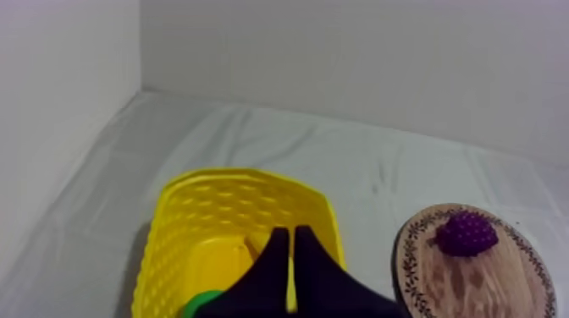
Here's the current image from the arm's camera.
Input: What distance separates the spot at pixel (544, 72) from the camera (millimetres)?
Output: 560 millimetres.
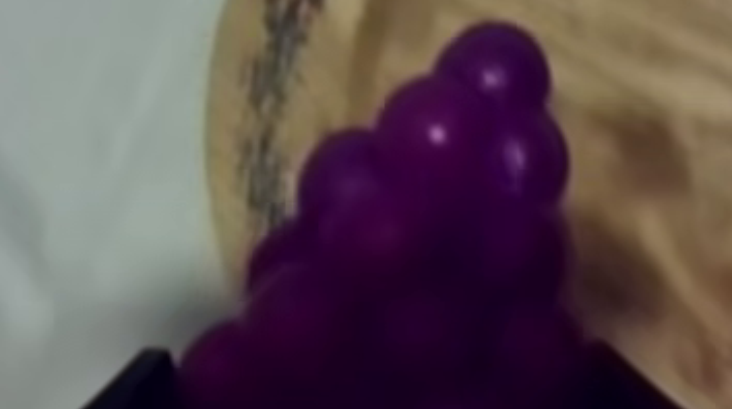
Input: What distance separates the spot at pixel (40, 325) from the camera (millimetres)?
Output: 338 millimetres.
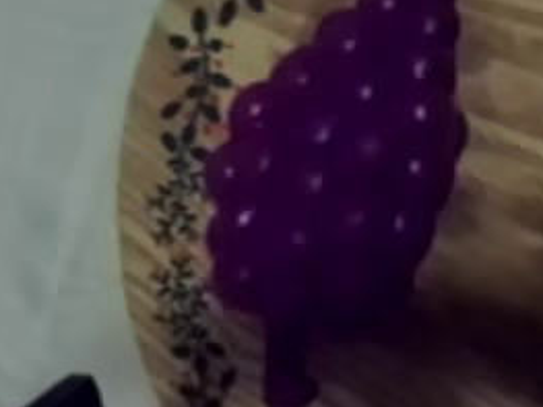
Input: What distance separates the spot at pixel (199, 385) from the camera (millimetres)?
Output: 292 millimetres.
